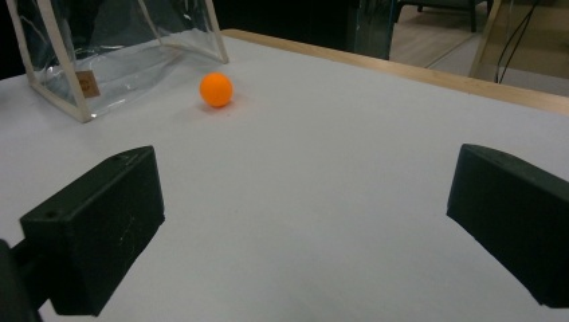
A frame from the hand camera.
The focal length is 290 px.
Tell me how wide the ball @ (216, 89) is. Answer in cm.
4.0 centimeters
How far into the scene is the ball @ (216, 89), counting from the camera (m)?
0.347 meters
